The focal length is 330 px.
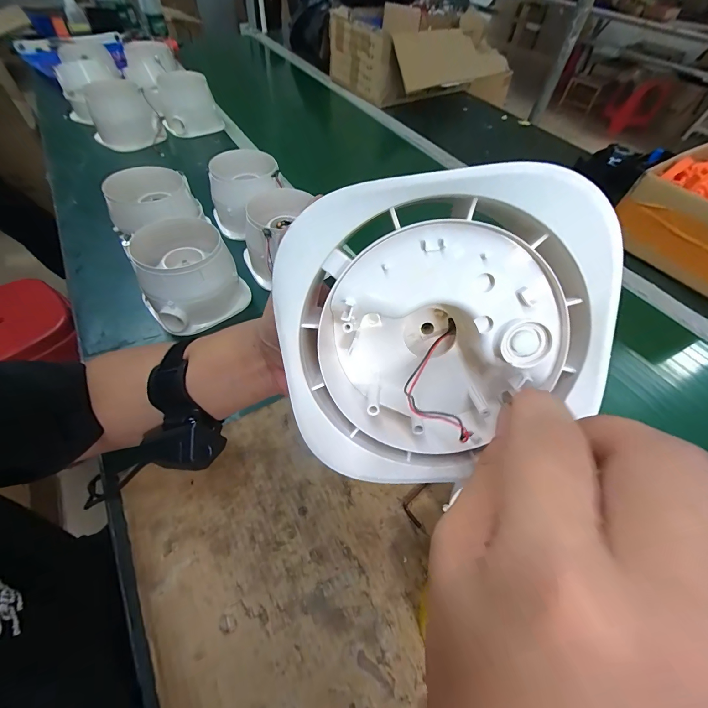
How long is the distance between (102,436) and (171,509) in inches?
3.86

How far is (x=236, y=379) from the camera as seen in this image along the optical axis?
251 millimetres

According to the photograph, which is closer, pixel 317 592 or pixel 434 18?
pixel 317 592

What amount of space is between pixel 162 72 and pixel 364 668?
1.248m

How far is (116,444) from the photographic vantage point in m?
0.304

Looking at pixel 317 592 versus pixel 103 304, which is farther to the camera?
pixel 103 304

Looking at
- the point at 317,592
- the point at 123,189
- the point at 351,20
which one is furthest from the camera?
the point at 351,20

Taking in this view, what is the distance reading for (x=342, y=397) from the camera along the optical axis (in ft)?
0.546

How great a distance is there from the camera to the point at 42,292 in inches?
36.31

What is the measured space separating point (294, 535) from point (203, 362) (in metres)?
0.192

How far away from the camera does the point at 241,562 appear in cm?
30.5

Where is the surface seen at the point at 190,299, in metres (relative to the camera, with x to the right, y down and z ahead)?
(-0.216, -0.072, 0.432)

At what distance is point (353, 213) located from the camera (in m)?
0.125

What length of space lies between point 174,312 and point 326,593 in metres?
0.377

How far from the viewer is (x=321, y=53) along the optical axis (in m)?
1.187

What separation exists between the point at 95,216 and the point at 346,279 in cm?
69.2

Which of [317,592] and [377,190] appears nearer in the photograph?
[377,190]

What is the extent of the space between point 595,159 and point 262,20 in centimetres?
156.4

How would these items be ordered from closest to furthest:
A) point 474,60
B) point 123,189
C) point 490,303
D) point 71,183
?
point 490,303 → point 123,189 → point 71,183 → point 474,60

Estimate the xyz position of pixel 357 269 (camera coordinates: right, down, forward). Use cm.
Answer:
(0.1, -3.5, 13.7)

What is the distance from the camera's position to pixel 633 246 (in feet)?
2.092

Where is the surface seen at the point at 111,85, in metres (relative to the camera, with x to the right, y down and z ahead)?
(-0.585, -0.648, 0.791)

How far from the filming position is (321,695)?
25.8 centimetres
